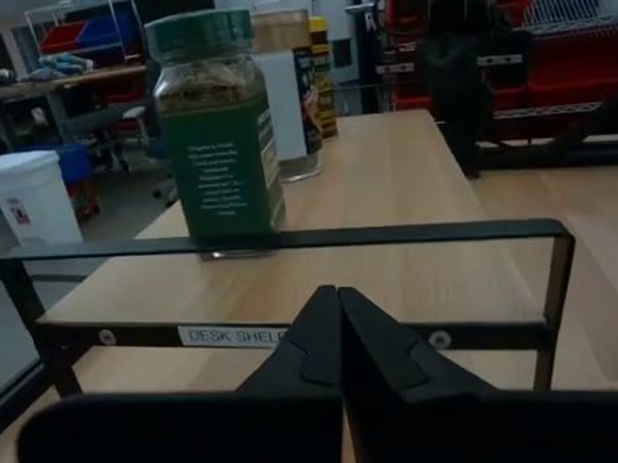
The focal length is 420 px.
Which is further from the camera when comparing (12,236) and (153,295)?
(12,236)

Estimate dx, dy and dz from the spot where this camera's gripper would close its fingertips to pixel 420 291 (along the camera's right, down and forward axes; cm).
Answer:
(3.5, 0.4, 5.7)

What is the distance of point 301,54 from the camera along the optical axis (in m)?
0.271

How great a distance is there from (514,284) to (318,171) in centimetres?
17.9

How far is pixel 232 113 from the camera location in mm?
172

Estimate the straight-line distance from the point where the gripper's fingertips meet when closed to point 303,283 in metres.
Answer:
0.073

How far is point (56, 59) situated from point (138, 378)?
12.907 ft

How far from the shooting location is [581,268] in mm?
423

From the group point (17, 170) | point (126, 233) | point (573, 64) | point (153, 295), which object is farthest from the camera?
point (126, 233)

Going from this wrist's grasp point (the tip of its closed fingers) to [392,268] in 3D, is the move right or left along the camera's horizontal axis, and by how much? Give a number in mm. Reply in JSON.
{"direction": "right", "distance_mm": 28}

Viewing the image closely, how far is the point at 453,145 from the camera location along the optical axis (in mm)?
698

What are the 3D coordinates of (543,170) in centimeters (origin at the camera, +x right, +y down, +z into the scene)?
(38.3, -10.0, 68.0)

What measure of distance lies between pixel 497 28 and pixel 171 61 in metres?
0.465

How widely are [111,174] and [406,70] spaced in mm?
3972

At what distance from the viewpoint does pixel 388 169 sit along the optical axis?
30.5cm

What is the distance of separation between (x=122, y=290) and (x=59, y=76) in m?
3.531

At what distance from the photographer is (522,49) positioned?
0.488m

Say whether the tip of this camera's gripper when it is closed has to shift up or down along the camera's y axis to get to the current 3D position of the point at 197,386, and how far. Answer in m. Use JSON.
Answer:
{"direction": "down", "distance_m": 0.108}

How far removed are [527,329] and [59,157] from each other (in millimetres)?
2983

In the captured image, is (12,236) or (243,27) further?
(12,236)

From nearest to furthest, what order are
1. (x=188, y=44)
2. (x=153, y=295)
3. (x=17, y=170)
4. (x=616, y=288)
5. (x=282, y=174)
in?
(x=188, y=44) → (x=153, y=295) → (x=282, y=174) → (x=616, y=288) → (x=17, y=170)

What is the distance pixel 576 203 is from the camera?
0.552 meters

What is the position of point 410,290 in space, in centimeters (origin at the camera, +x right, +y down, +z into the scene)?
(4.1, 2.4, 16.9)

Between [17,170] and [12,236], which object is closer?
[17,170]

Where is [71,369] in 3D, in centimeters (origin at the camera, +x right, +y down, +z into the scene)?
(-10.3, 6.0, 17.7)

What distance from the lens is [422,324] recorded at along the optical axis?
14.8cm

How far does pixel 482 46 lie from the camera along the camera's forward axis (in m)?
0.499
